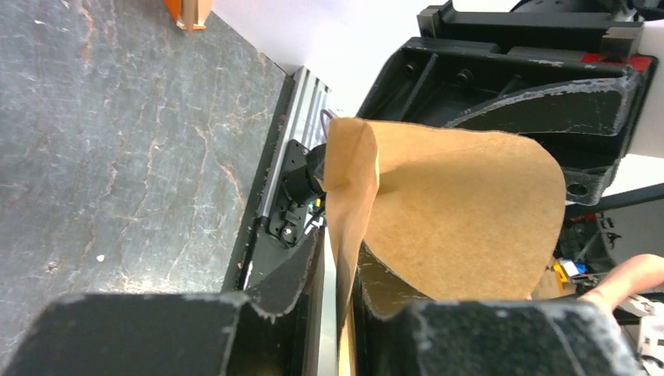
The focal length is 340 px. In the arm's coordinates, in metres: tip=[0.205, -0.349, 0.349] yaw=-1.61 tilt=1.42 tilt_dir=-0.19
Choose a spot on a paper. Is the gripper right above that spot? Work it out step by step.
Paper: at (457, 223)
Spot straight below the gripper: (114, 310)
Error right in the image: about 0.034 m
Error up in the image: about 0.001 m
Image right, in the arm's axes = (cos(yaw), sin(yaw)) = (cos(-1.61), sin(-1.61)) = (-0.039, -0.999)
Image up, in the arm's axes = (-sin(yaw), cos(yaw)) = (0.999, -0.039)
Move = error right * image right + error up * image up = 0.034 * (-0.039, -0.999) + 0.001 * (0.999, -0.039) = (0.000, -0.034) m
Goal = tip + move = (0.205, -0.349) + (0.000, -0.034) = (0.205, -0.383) m
Distance to move = sqrt(0.000^2 + (-0.034)^2) = 0.034 m
Lined up (within 0.02 m)? 0.034 >= 0.02, so no
